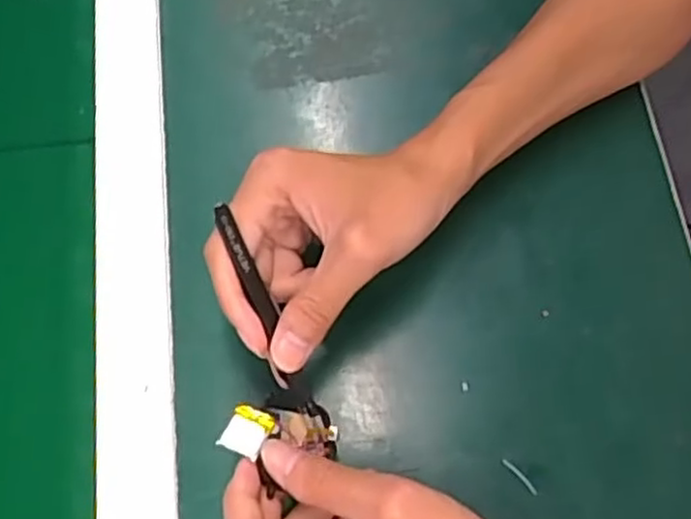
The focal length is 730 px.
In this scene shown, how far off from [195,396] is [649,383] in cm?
24.3

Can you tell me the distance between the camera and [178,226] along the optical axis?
0.43 meters

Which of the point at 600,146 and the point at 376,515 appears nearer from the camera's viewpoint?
the point at 376,515

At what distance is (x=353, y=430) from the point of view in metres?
0.38

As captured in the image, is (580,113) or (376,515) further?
(580,113)

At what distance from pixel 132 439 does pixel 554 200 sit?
0.27m

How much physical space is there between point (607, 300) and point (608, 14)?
158 mm

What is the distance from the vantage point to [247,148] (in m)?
0.45

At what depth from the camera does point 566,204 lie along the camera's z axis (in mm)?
430

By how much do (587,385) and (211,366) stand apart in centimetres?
20.3

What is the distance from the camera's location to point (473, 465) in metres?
0.38

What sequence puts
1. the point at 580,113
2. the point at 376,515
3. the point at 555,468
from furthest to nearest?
the point at 580,113 → the point at 555,468 → the point at 376,515

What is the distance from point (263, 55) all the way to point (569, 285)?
0.24 m

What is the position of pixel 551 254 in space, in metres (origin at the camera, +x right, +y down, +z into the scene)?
(0.118, -0.003, 0.421)

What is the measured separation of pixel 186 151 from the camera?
44.3cm

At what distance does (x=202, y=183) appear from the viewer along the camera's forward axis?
0.44 m

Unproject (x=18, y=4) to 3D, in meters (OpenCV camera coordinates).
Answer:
(-0.220, -0.171, 0.492)

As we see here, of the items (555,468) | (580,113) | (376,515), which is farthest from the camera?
(580,113)

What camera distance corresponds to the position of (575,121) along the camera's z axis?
435 mm

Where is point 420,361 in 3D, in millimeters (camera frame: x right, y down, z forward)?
(41, 56, 401)

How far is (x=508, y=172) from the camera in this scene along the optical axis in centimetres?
43.0

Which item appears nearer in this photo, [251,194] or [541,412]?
[251,194]

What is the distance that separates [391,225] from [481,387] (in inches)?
4.54
